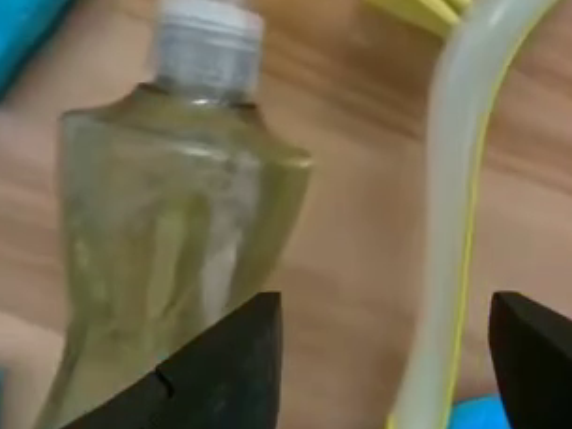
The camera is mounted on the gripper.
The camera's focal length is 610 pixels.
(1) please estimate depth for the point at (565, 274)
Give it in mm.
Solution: 181 mm.
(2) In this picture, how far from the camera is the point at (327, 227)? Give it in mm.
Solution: 189 mm.
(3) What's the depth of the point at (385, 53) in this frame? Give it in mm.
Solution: 177 mm.
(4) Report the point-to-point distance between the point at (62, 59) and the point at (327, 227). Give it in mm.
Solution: 97 mm.
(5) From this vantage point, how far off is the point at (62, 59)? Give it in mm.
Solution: 192 mm.
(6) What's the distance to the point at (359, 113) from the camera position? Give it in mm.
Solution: 181 mm.
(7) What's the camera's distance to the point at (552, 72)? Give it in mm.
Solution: 170 mm.
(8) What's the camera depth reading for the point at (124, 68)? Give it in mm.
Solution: 190 mm.
